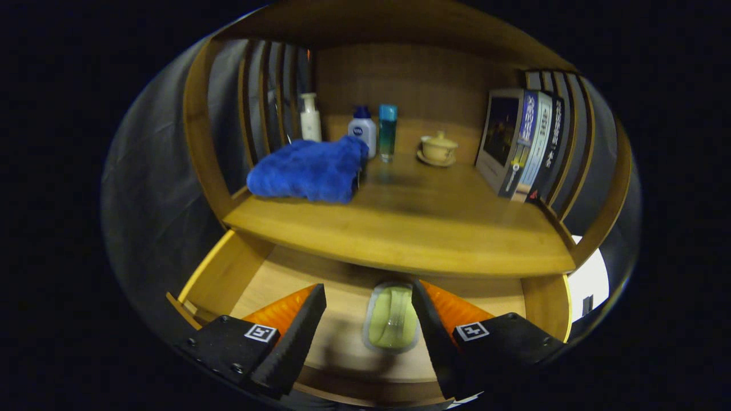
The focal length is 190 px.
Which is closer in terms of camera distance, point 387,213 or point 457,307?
point 457,307

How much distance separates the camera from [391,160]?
0.40 metres

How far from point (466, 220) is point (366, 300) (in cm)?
19.5

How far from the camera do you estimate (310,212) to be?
0.24 m

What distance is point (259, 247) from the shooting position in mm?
282

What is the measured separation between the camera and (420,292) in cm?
12.6

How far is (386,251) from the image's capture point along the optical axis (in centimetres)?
18.6

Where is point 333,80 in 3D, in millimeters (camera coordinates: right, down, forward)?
(-93, -380, 344)

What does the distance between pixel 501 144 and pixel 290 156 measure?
383 millimetres

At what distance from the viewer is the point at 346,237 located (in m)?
0.20

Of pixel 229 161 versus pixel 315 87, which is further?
pixel 229 161

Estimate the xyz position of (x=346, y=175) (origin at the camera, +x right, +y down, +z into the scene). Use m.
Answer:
(-0.030, -0.054, 0.228)

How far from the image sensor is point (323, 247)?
7.44 inches

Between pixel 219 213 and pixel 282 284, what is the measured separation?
16.5 centimetres

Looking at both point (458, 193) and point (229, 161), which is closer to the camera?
point (458, 193)

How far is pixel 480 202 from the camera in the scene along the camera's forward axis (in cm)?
27.0

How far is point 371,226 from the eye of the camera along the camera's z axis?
0.716 feet

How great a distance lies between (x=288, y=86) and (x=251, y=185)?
0.25 m

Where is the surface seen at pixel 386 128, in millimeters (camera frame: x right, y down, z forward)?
(32, -196, 342)

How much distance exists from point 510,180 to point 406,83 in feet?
1.08

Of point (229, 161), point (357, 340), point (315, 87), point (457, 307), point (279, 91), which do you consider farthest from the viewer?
point (229, 161)

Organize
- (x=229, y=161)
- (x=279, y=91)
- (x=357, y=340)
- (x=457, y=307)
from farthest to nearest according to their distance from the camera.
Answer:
(x=229, y=161)
(x=279, y=91)
(x=357, y=340)
(x=457, y=307)

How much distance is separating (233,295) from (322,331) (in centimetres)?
16.1
